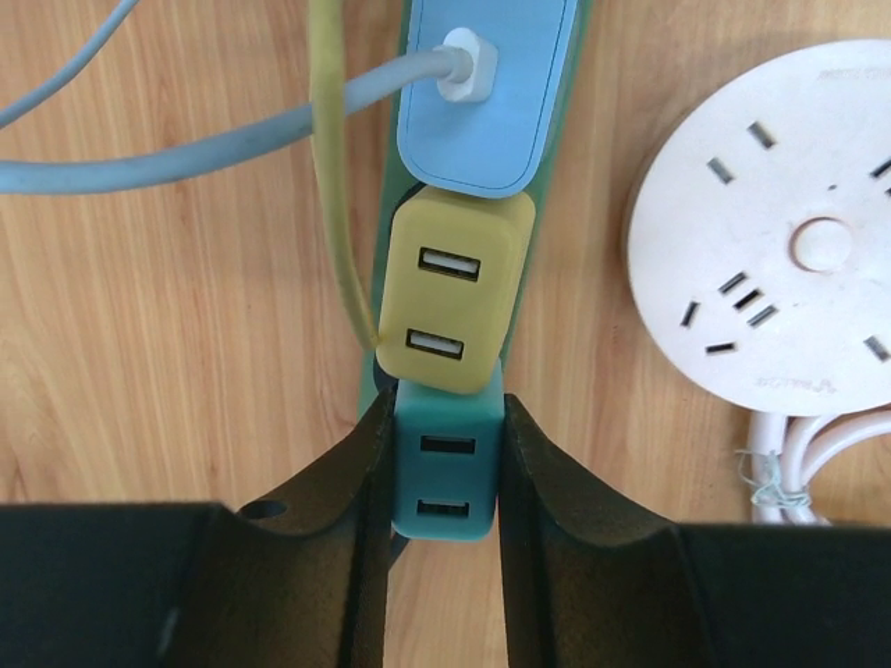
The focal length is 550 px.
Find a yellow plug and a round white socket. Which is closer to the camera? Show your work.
Yellow plug: pixel (460, 247), depth: about 10.8 cm
Round white socket: pixel (759, 226), depth: about 14.6 cm
Comparison: 10.8 < 14.6
Answer: yellow plug
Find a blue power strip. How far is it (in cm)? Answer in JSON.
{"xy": [481, 149], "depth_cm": 10.2}
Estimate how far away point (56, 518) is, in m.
0.03
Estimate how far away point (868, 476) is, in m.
0.18
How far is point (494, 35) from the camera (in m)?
0.10
